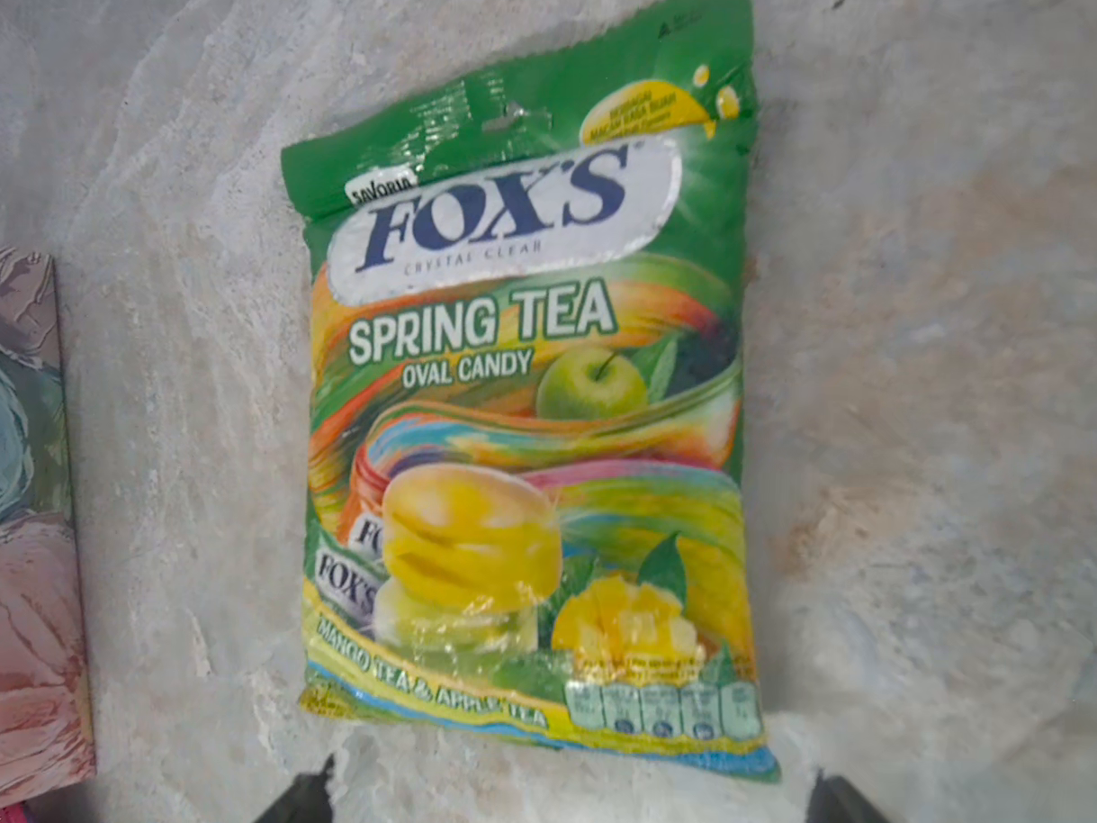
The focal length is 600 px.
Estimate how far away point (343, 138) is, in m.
0.17
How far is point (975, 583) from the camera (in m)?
0.13
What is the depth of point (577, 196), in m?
0.14
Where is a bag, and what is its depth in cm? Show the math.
Pixel: (530, 598)
Endpoints: (516, 60), (538, 743)
Size in the image = sqrt((538 - 516)^2 + (743 - 60)^2) = 683 px
True size: about 15.8 cm
Distance from the camera = focal length * true size / size in the image = 600 * 15.8 / 683 = 13.9 cm
